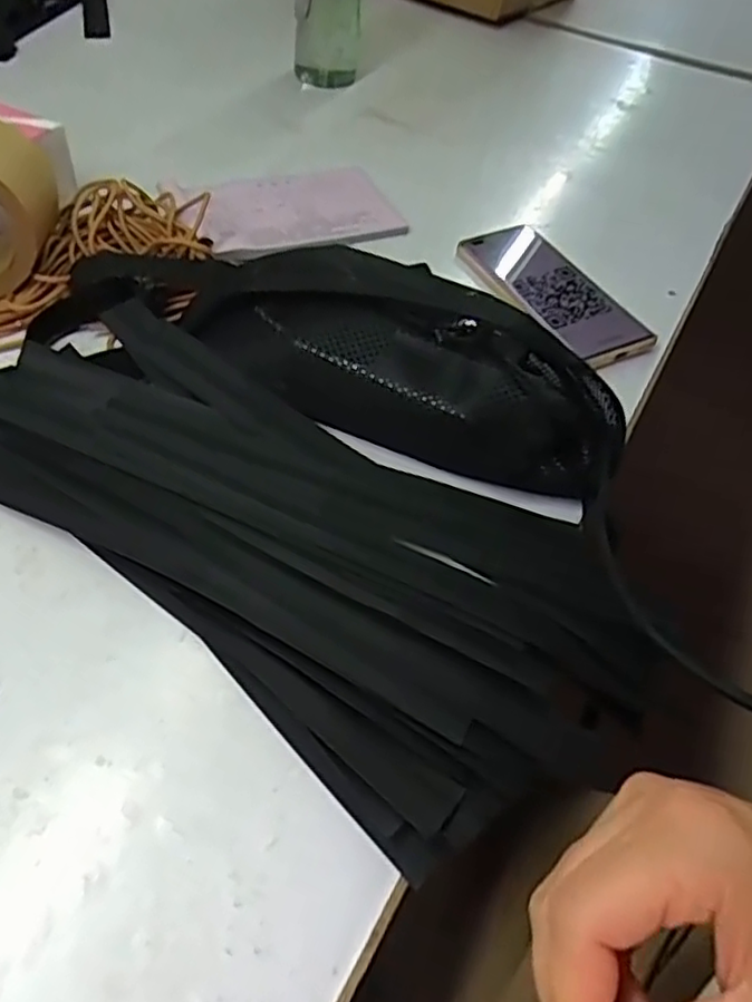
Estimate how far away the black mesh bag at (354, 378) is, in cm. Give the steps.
Edges: (90, 257), (615, 464)
Physical size parallel to the image plane ~ 37.6 cm
Size in the image = sqrt((615 - 90)**2 + (464 - 257)**2) = 564 px
Focal length ~ 720 px
Depth = focal length * physical size / size in the image = 720 * 37.6 / 564 = 48.0 cm
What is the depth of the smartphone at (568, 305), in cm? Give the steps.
Edges: (478, 235), (632, 357)
Physical size parallel to the image plane ~ 15.8 cm
Size in the image = sqrt((632 - 478)**2 + (357 - 235)**2) = 196 px
Depth = focal length * physical size / size in the image = 720 * 15.8 / 196 = 58.0 cm
